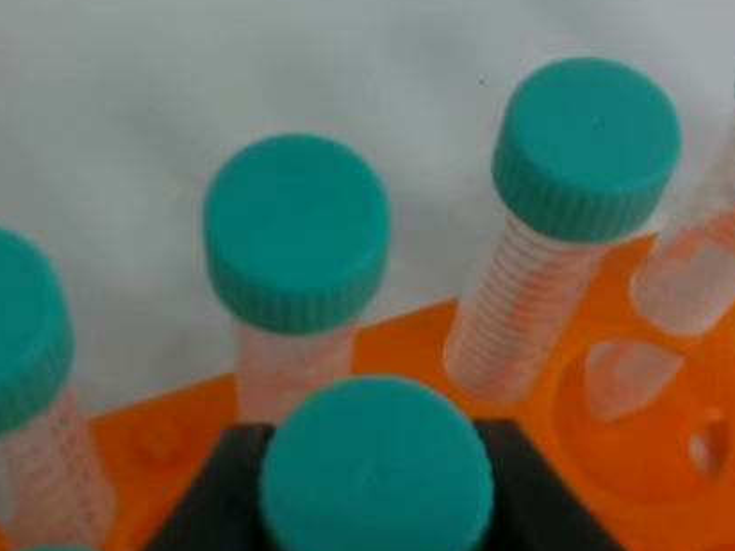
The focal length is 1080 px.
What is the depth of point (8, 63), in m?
0.297
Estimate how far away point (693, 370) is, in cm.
18.9
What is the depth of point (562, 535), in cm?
8.5
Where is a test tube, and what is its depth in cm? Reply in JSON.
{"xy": [375, 498], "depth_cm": 9.0}
